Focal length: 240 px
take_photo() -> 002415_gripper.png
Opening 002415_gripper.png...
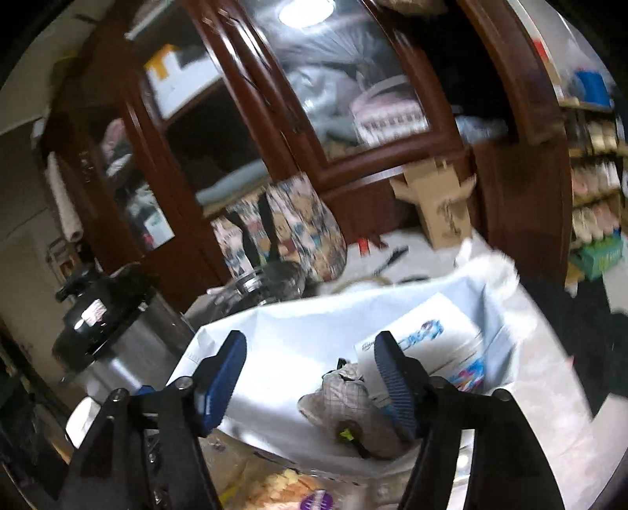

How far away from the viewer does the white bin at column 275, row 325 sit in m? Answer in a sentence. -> The depth of the white bin at column 275, row 325 is 0.295 metres.
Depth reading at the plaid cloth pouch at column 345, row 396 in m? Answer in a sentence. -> From where the picture was taken, the plaid cloth pouch at column 345, row 396 is about 0.182 metres away.
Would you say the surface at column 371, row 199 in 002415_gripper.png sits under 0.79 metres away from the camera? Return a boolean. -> true
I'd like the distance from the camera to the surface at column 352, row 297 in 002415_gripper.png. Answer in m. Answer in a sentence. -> Looking through the camera, the surface at column 352, row 297 in 002415_gripper.png is about 0.240 metres away.
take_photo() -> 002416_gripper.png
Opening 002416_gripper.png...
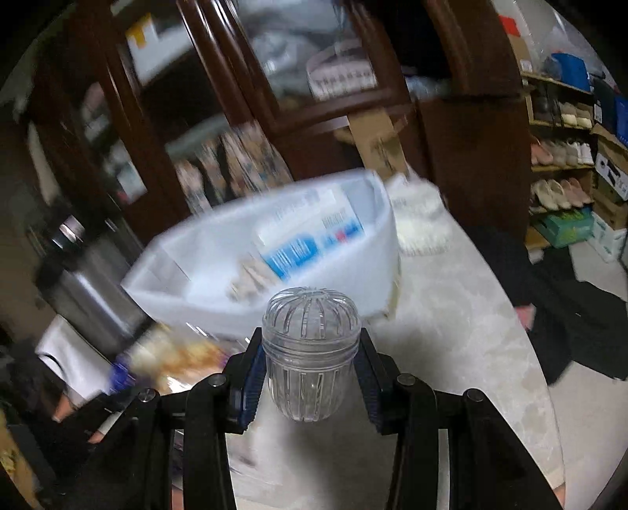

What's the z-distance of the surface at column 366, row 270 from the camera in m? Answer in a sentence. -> The camera is separated from the surface at column 366, row 270 by 0.176 metres.
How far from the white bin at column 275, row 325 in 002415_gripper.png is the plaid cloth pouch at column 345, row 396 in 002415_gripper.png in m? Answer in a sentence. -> A string stretched from the plaid cloth pouch at column 345, row 396 in 002415_gripper.png to the white bin at column 275, row 325 in 002415_gripper.png would measure 0.140 metres.
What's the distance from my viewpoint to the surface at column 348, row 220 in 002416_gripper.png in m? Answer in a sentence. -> The distance between the lens and the surface at column 348, row 220 in 002416_gripper.png is 0.196 metres.
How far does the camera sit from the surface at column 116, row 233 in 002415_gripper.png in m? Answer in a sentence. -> The image puts the surface at column 116, row 233 in 002415_gripper.png at a depth of 0.764 metres.
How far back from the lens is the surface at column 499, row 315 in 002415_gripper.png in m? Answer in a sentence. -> The depth of the surface at column 499, row 315 in 002415_gripper.png is 0.135 metres.
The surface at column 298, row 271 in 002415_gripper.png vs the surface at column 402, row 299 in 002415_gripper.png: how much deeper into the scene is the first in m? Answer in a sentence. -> The extra depth of the surface at column 298, row 271 in 002415_gripper.png over the surface at column 402, row 299 in 002415_gripper.png is 0.213 metres.
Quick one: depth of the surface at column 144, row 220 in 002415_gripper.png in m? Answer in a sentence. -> The distance from the camera to the surface at column 144, row 220 in 002415_gripper.png is 0.778 metres.
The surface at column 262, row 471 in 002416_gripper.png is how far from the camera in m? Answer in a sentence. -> Along the camera's viewing axis, the surface at column 262, row 471 in 002416_gripper.png is 0.141 metres out.
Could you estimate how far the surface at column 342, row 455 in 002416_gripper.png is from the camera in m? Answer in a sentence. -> The camera is separated from the surface at column 342, row 455 in 002416_gripper.png by 0.137 metres.
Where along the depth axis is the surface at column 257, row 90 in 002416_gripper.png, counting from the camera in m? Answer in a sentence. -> The distance from the camera to the surface at column 257, row 90 in 002416_gripper.png is 0.475 metres.
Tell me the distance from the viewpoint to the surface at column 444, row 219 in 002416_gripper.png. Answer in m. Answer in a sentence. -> The distance between the lens and the surface at column 444, row 219 in 002416_gripper.png is 0.299 metres.
